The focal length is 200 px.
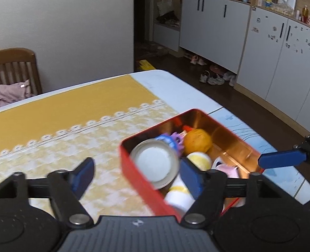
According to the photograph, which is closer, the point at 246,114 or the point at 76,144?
the point at 76,144

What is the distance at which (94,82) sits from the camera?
564mm

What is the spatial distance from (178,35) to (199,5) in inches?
23.98

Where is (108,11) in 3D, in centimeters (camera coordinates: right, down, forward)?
(-28.4, -71.5, 106.1)

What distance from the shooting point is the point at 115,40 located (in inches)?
47.87

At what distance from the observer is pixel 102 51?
1204 mm

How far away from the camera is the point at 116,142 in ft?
1.260

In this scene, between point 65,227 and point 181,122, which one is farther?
point 181,122

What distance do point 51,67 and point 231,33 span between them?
1.777 metres

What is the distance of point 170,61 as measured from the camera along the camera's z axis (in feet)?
8.469

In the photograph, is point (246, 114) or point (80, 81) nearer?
point (80, 81)

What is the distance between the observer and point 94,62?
1224 mm

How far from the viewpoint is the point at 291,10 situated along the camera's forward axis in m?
1.271

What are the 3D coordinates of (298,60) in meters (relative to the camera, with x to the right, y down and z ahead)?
(1.309, -0.552, 1.353)

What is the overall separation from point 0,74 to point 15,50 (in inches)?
8.27

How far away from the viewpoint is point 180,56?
269.5 cm

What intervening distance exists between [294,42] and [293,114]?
68.9cm
